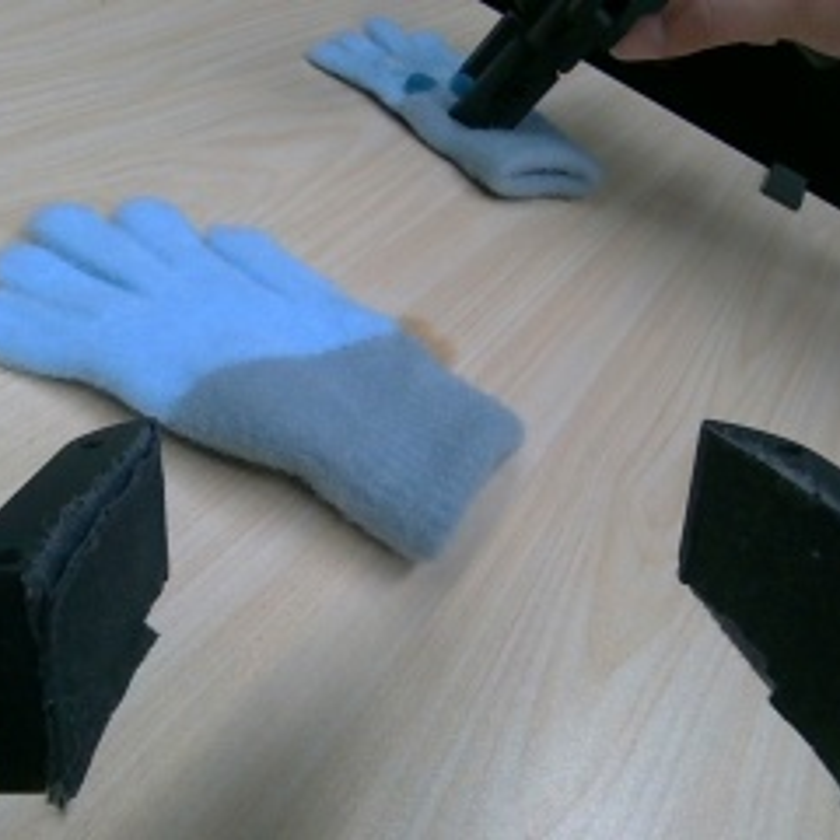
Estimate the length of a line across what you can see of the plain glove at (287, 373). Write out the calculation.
Real span ≈ 13.0 cm
Edges: (12, 246), (498, 471)
Apparent span = √((498 - 12)² + (471 - 246)²) = 536 px
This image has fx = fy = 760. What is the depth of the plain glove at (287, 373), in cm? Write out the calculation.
Distance = focal length · real span / apparent span = 760 · 13.0 / 536 = 18.4 cm
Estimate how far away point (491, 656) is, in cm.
15.7
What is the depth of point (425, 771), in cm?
13.7
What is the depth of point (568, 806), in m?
0.140
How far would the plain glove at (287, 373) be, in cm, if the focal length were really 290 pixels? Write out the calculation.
Distance = focal length · real span / apparent span = 290 · 13.0 / 536 = 7.0 cm
